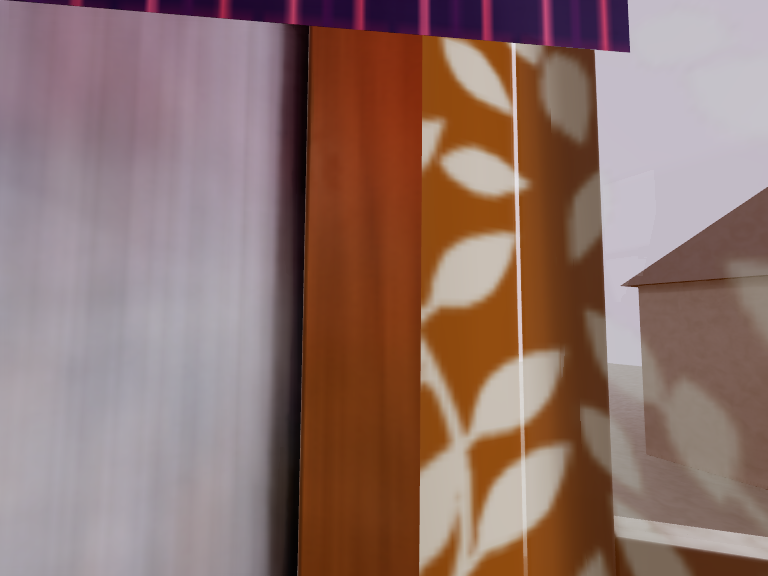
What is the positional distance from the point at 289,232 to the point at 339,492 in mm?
149

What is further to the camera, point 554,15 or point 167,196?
point 167,196

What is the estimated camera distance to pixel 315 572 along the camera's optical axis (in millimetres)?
206

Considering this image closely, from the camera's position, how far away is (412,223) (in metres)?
0.20

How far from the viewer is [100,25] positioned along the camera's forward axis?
20.8 cm

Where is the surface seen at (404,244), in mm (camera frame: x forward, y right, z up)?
(205, 11, 22)

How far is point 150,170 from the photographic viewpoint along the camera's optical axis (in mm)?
214

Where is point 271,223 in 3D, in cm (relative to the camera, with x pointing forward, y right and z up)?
(24.0, -6.8, 3.9)

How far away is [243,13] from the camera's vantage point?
0.10 metres

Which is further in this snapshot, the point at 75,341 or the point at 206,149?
the point at 206,149

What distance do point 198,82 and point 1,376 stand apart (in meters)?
0.18

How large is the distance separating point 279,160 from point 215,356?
0.402 feet

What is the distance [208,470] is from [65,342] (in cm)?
9.6

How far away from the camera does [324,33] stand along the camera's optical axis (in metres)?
0.23

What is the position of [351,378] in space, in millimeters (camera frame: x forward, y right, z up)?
(209, -17, -47)

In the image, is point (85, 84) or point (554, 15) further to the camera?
point (85, 84)

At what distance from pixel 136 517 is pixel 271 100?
0.24m

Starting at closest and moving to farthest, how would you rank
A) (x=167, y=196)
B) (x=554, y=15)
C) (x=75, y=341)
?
1. (x=554, y=15)
2. (x=75, y=341)
3. (x=167, y=196)

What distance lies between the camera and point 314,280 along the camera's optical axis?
22.0 centimetres

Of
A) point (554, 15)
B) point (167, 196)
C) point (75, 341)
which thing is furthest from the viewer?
point (167, 196)

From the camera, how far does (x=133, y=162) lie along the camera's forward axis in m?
0.21

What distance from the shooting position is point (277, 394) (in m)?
0.23

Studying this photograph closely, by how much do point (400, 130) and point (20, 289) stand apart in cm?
19.9
